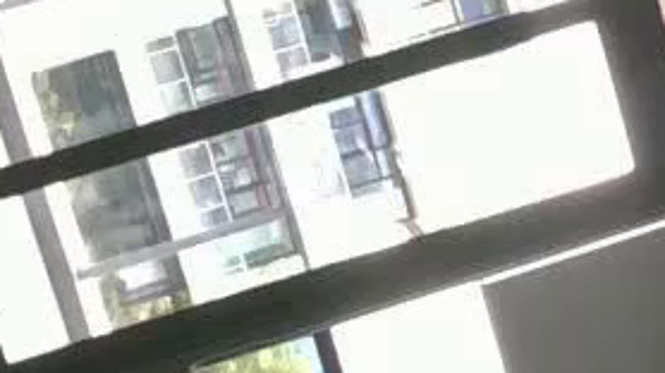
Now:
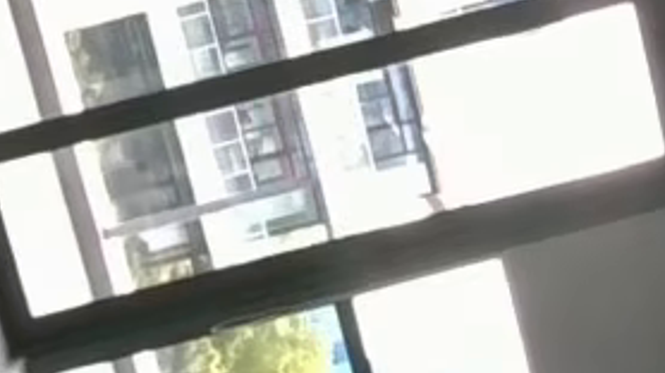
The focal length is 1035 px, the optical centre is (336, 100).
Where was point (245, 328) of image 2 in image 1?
[227, 363]
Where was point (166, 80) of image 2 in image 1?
[137, 116]
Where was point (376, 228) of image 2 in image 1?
[354, 256]
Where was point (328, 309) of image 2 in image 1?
[308, 340]
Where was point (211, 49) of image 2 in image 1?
[181, 83]
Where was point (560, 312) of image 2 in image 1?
[539, 331]
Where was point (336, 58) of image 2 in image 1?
[307, 87]
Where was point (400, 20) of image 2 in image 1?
[369, 46]
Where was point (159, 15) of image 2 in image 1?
[127, 52]
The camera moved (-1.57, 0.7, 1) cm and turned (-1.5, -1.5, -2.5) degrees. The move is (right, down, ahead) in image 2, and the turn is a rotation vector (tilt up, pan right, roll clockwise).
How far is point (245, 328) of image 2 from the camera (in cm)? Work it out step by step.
Same point in image 1: (227, 363)
Lens distortion: small
With the camera's turn undone = (227, 363) rotated by (1.5, 1.5, 2.5) degrees = (244, 329)
Parallax in x = 244 − 245 = -1 px, too small to triangulate
Depth ≈ 414.5 cm
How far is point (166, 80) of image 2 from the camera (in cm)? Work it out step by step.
Same point in image 1: (137, 116)
Lens distortion: small
With the camera's turn undone = (137, 116) rotated by (1.5, 1.5, 2.5) degrees = (165, 81)
Parallax in x = 165 − 166 = -1 px, too small to triangulate
Depth ≈ 399.3 cm
